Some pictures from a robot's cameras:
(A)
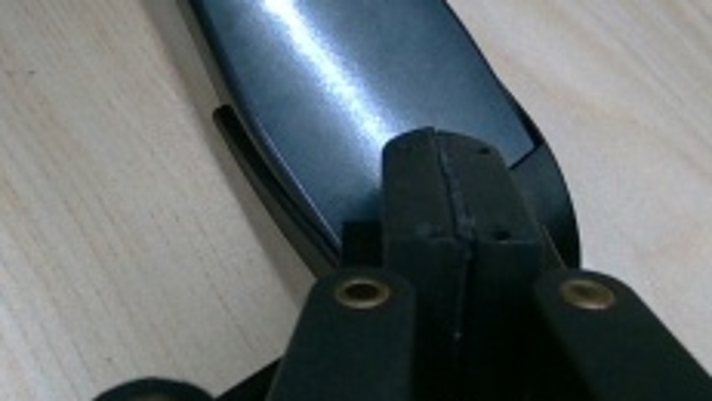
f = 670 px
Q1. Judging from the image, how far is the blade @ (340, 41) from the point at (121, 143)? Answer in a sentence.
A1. In the real scene, the blade @ (340, 41) and the point at (121, 143) are separated by 4.5 cm, point to point.

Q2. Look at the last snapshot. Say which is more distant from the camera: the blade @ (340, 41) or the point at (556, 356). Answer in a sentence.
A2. When the blade @ (340, 41) and the point at (556, 356) are compared by camera distance, the farther is the blade @ (340, 41).

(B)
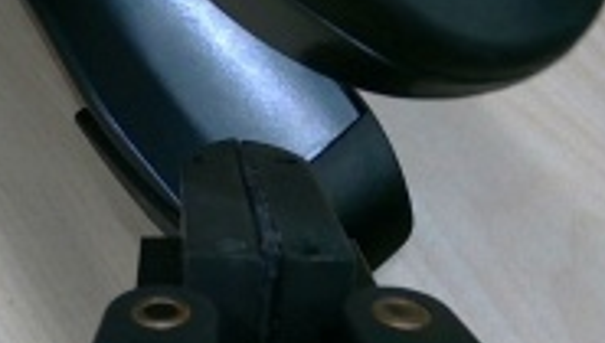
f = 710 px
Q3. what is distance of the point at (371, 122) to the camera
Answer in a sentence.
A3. The point at (371, 122) sits 15.0 cm from the camera.

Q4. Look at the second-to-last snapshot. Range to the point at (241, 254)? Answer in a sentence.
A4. Relative to the camera, the point at (241, 254) sits at a depth of 12.4 cm.

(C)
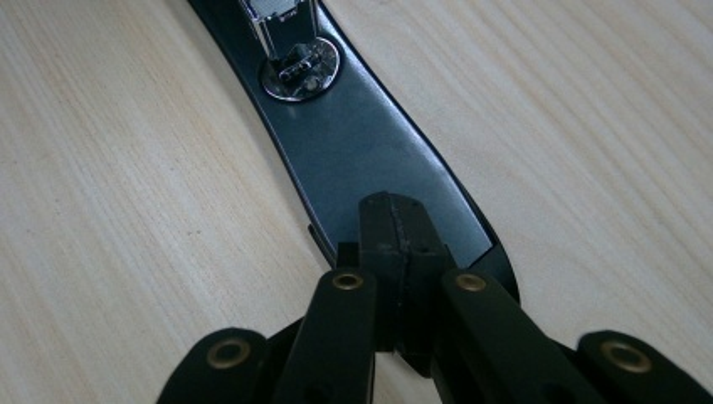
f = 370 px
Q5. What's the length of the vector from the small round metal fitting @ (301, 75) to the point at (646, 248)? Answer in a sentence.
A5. The direct distance between the small round metal fitting @ (301, 75) and the point at (646, 248) works out to 13.7 cm.

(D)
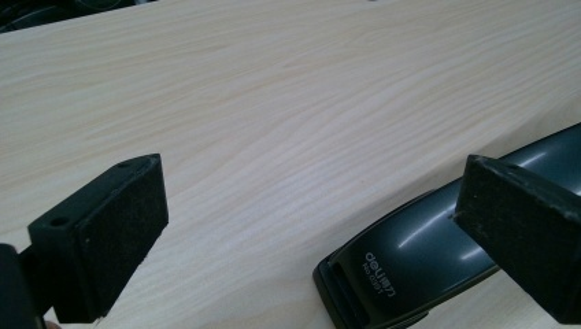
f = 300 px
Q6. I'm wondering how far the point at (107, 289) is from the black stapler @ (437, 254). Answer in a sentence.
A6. The distance separating the black stapler @ (437, 254) and the point at (107, 289) is roughly 14.2 cm.

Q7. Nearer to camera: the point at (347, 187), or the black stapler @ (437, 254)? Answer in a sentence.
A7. Checking the point at (347, 187) against the black stapler @ (437, 254), the one with less depth is the black stapler @ (437, 254).

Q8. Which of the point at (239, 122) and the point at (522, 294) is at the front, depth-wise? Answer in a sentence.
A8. Looking at the point at (239, 122) and the point at (522, 294), the camera sits closer to the point at (522, 294).

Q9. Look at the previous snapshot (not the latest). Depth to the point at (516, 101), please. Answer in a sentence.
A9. Looking through the camera, the point at (516, 101) is about 13.7 cm away.

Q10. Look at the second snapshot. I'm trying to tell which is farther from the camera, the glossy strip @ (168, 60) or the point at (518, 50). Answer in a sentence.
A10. For the glossy strip @ (168, 60) versus the point at (518, 50), the deeper object is the glossy strip @ (168, 60).

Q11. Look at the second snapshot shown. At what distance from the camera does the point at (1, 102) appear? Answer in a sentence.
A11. In camera coordinates, the point at (1, 102) has a depth of 14.9 cm.

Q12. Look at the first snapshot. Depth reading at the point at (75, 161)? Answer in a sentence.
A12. The depth of the point at (75, 161) is 12.3 cm.

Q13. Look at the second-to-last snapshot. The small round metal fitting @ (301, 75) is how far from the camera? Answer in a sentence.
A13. The estimated depth of the small round metal fitting @ (301, 75) from the camera is 13.1 cm.

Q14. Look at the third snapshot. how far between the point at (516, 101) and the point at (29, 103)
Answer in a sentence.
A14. Measured in 3D, the distance from the point at (516, 101) to the point at (29, 103) is 18.5 cm.

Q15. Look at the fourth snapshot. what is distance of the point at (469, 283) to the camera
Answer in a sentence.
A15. The point at (469, 283) appears at a camera distance of 14.2 cm.

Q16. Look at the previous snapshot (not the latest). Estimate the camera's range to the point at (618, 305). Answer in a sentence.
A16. The point at (618, 305) lies at roughly 12.5 cm from the camera.

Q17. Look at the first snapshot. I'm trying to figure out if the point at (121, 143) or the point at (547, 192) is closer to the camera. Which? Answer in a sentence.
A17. The nearer to the camera, of the point at (121, 143) and the point at (547, 192), is the point at (547, 192).

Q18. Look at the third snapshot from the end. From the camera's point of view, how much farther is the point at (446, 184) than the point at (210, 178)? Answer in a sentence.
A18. The extra depth of the point at (446, 184) over the point at (210, 178) is 7.4 cm.

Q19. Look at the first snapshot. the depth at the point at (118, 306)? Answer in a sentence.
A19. The point at (118, 306) sits 11.7 cm from the camera.

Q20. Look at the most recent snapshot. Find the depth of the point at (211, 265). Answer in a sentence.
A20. The range from the camera to the point at (211, 265) is 17.9 cm.

